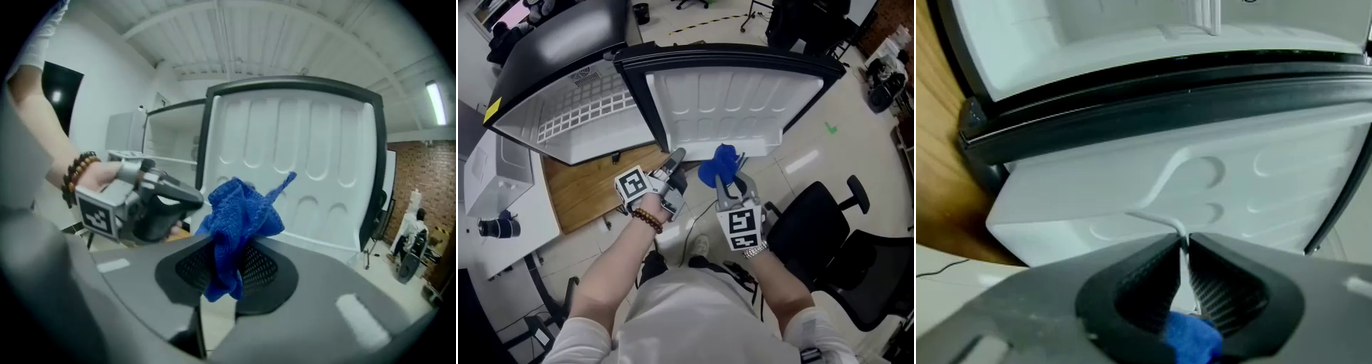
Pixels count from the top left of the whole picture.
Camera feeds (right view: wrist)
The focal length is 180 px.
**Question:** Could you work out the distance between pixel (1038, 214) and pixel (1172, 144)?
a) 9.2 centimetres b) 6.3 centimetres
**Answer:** a

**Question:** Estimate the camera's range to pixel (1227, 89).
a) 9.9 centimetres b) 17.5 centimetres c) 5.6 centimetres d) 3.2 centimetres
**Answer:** a

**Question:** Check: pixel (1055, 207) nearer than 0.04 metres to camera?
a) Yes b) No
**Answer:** b

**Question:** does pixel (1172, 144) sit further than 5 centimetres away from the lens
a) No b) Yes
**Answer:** b

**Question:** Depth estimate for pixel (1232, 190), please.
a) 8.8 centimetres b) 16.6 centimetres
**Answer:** b

